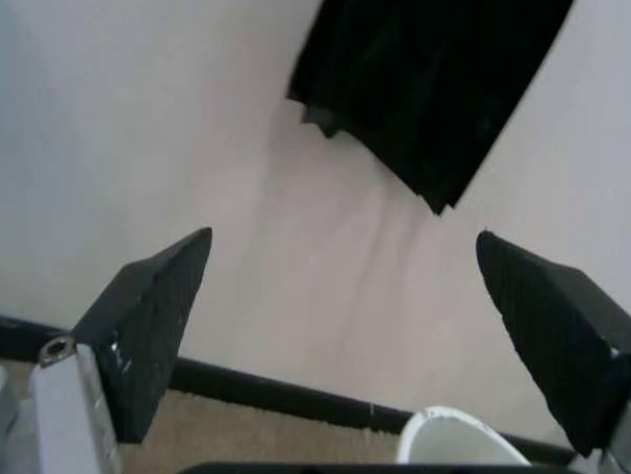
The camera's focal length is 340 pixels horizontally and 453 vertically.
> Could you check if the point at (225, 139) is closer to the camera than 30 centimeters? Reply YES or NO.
NO
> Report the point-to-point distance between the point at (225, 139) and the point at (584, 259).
roughly 66.8 centimeters
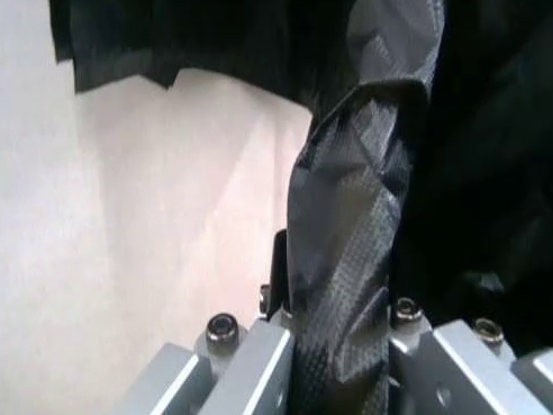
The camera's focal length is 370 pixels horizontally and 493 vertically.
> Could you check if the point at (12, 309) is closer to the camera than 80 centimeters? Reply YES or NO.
YES
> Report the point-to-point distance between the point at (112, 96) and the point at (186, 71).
roughly 6.4 centimeters
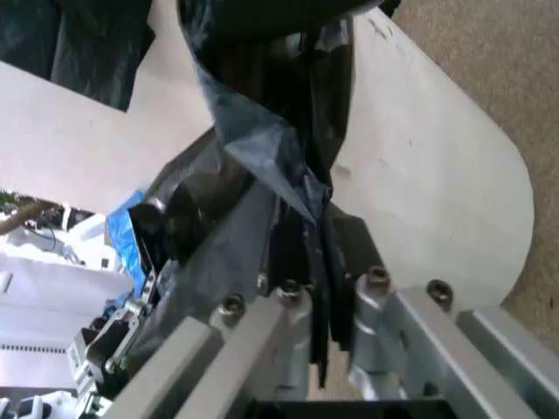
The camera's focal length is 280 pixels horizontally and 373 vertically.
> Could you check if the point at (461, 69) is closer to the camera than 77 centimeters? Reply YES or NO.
YES
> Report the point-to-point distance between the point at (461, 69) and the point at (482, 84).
roughly 3.9 centimeters
